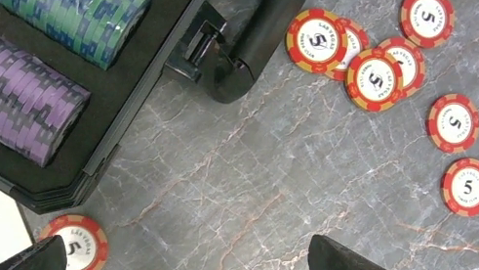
### Do we move right or left to line up with the red chip at (80, 247)?
left

### What's the z-distance of the red chip at (80, 247) from the camera? (in cm)
around 24.5 cm

